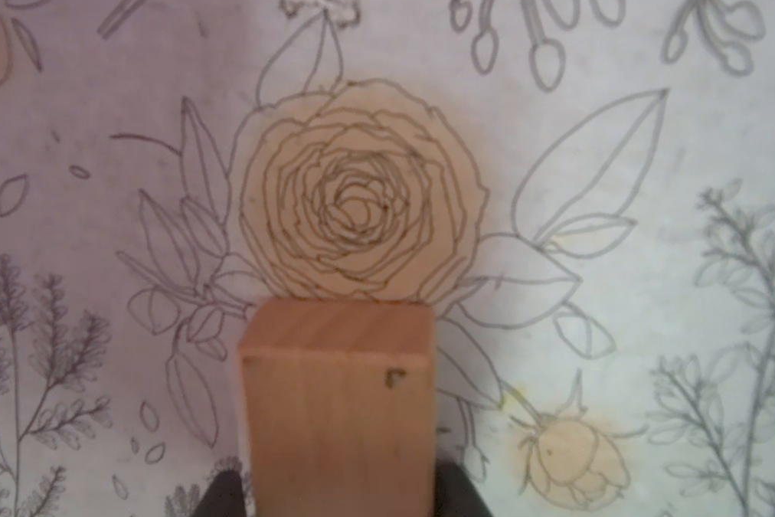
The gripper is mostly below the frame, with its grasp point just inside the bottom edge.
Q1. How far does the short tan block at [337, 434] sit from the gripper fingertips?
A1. approx. 2.4 centimeters

